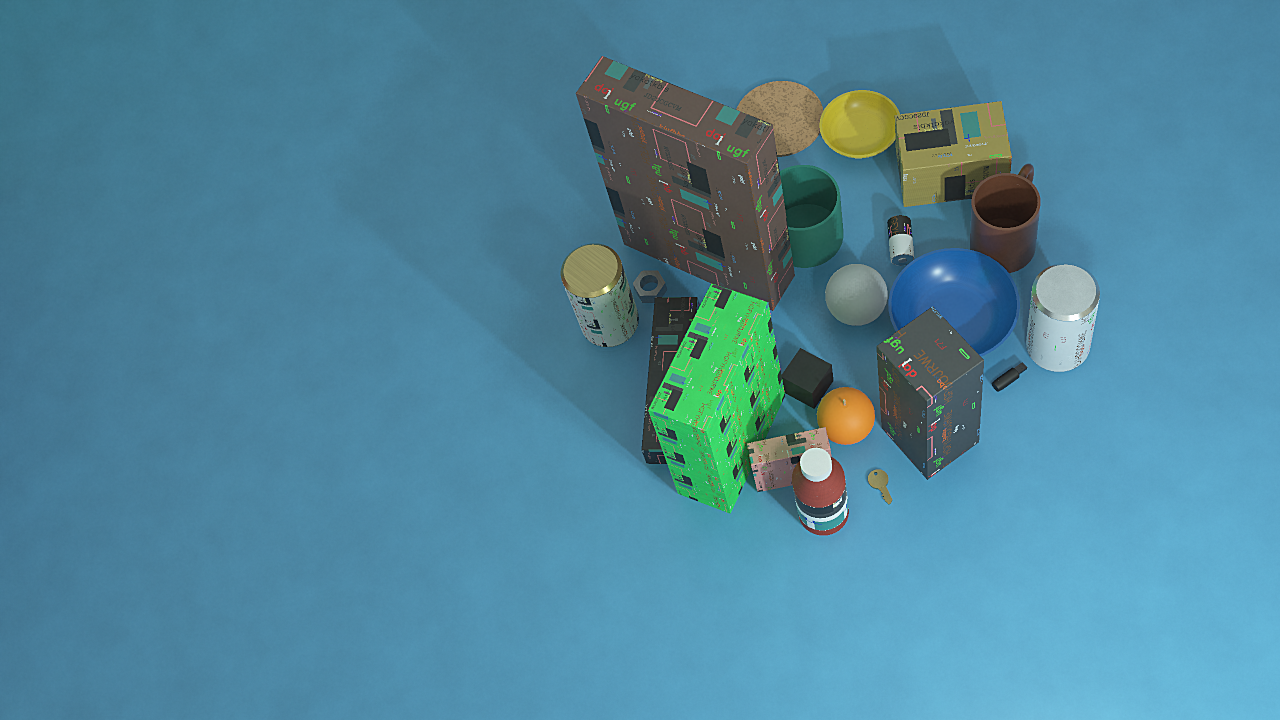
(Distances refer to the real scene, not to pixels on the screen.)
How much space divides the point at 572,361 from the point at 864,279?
1.100 feet

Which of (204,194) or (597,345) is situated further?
(204,194)

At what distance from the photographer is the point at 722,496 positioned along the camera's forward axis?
168.7 centimetres

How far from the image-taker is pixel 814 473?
5.218ft

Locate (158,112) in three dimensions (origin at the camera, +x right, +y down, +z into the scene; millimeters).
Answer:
(-608, -313, 2091)

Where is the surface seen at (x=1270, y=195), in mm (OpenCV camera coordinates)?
(684, -178, 1795)

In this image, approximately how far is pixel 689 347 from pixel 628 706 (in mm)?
369

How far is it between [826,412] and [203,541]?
69.2 cm

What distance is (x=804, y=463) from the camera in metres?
1.597

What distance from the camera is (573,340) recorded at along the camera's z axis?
1.848 meters

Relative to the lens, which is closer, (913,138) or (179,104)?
(913,138)

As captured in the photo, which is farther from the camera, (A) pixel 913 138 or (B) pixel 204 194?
(B) pixel 204 194

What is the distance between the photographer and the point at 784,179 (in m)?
1.823

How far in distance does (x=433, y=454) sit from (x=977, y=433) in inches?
23.00

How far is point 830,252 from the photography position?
6.011 feet

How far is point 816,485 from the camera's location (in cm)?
160.6

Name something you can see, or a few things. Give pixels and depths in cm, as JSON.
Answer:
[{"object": "mug", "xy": [810, 210], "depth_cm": 187.2}, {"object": "box", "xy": [950, 151], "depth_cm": 179.3}]

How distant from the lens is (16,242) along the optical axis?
203.3cm
